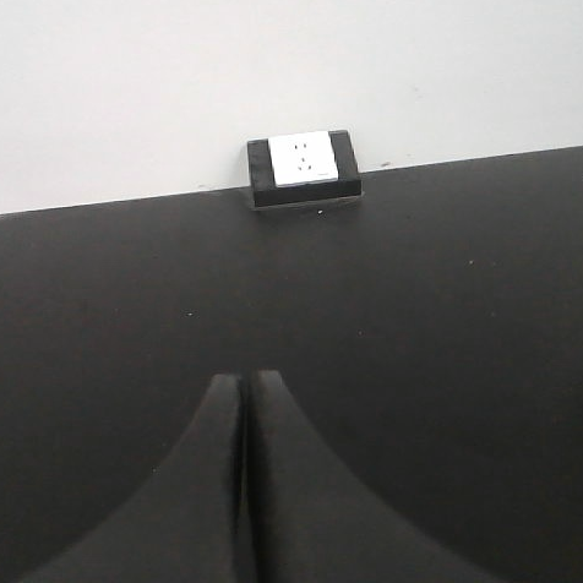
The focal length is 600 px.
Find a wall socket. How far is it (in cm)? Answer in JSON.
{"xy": [303, 157], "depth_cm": 82.7}
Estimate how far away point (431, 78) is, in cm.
84.4
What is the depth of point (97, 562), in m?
0.060
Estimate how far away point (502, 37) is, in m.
0.825
